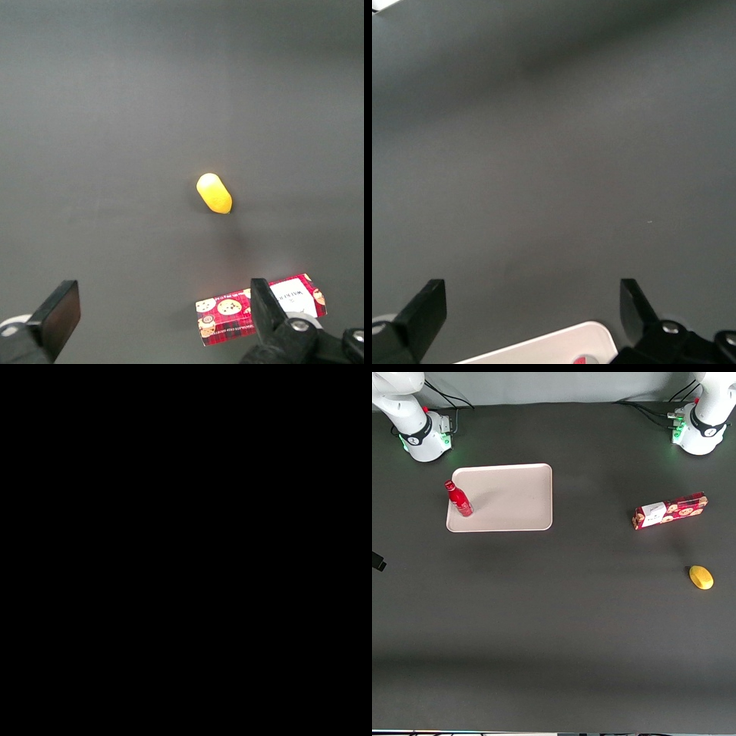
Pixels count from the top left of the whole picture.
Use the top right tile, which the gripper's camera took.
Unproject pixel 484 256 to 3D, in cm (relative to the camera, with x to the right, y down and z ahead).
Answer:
(-12.5, 13.5, 52.8)

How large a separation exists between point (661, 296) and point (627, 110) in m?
0.325

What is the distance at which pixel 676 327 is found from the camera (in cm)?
9.3

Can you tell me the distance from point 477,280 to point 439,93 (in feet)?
1.109

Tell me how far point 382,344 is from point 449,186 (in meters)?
0.451

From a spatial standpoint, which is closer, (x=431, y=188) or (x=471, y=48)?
(x=471, y=48)

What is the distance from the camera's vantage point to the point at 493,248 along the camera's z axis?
525 millimetres

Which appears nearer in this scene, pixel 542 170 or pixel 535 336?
pixel 542 170

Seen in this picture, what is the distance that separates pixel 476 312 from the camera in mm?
542

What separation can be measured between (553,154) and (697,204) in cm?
25.3

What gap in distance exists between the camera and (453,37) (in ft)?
1.600

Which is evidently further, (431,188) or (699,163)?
(431,188)

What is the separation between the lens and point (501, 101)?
0.495 m

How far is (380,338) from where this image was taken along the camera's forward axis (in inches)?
3.61

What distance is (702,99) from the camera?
0.474 meters

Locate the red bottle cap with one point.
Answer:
(585, 362)

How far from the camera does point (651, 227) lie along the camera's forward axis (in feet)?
1.649

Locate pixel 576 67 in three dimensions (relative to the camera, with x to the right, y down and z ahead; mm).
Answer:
(37, -185, 481)
